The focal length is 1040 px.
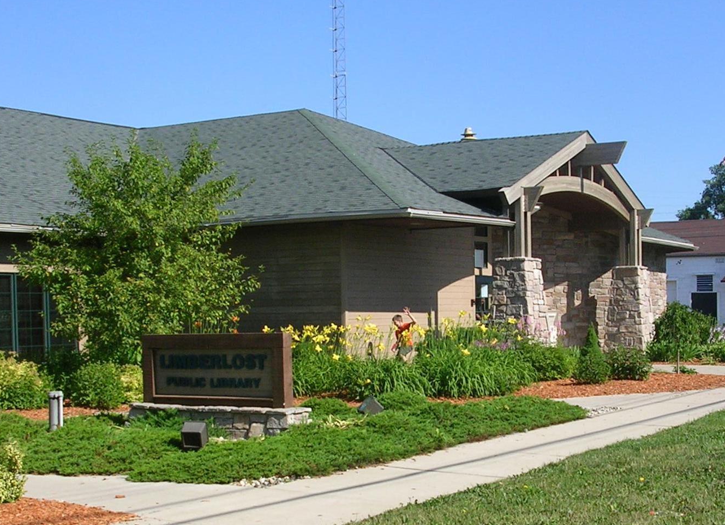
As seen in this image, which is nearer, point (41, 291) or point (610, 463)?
point (610, 463)

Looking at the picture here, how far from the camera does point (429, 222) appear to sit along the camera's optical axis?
815 inches

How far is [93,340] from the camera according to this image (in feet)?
56.9

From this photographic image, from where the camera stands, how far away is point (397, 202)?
19016 millimetres

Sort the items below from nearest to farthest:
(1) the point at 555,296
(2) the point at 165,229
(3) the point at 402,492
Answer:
(3) the point at 402,492 → (2) the point at 165,229 → (1) the point at 555,296

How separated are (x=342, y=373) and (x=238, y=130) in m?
9.80

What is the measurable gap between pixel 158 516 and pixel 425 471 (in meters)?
3.11

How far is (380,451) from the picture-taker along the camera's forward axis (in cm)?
1137

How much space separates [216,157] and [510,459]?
1457cm

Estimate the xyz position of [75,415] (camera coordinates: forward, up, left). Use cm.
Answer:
(1559, -229, 428)

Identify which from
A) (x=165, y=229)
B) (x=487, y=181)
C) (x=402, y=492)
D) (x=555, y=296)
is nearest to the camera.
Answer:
(x=402, y=492)

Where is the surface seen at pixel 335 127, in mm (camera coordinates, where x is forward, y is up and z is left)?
(24967, 3200, 644)

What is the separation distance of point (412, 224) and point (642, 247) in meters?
11.9

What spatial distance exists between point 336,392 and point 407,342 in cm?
244

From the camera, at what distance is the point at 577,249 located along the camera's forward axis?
2944 centimetres

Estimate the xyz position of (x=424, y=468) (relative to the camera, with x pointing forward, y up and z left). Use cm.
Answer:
(1083, -216, -65)

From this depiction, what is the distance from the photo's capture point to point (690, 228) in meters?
53.5

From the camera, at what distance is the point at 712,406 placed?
16.1 meters

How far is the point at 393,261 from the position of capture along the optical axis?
70.2 feet

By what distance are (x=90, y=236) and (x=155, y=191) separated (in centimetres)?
150

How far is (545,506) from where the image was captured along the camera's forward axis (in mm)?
8184

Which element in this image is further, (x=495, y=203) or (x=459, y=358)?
(x=495, y=203)

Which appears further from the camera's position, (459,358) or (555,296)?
(555,296)
